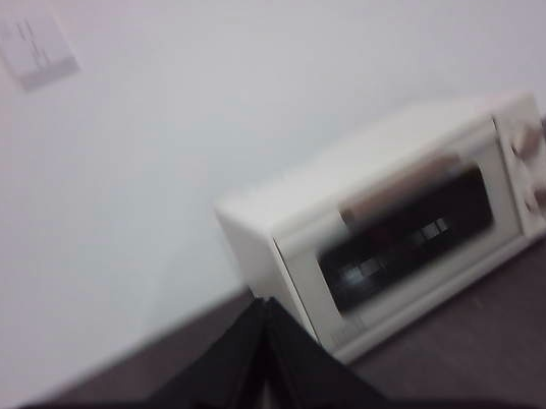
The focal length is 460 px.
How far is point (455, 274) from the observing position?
55.4cm

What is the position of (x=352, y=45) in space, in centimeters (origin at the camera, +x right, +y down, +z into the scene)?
(14.5, -29.1, 86.0)

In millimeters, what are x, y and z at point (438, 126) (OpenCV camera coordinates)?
(191, -90, 542)

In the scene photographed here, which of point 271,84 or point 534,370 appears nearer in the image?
point 534,370

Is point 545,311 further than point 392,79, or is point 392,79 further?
point 392,79

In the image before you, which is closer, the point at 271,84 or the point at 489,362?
the point at 489,362

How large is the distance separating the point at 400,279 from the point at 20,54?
23.95 inches

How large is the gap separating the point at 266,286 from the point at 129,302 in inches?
13.27

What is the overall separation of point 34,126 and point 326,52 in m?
0.502

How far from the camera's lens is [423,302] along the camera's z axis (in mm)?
537

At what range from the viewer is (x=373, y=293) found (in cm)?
51.5

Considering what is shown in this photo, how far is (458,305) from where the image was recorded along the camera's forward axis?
565 millimetres

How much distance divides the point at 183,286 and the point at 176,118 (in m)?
0.293

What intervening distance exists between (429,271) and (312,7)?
0.519 m

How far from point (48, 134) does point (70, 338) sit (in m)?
0.334

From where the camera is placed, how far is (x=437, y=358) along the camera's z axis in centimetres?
49.7

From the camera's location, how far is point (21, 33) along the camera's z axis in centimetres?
66.7

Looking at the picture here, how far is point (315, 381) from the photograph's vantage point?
84mm

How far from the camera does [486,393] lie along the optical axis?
43.3 centimetres

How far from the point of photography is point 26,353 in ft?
2.419

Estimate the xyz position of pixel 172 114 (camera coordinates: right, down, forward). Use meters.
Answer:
(-0.164, -0.148, 0.760)

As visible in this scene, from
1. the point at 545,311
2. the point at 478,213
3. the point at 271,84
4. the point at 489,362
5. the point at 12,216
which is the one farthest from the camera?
the point at 271,84

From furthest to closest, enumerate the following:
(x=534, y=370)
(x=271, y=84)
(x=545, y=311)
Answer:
(x=271, y=84) > (x=545, y=311) > (x=534, y=370)
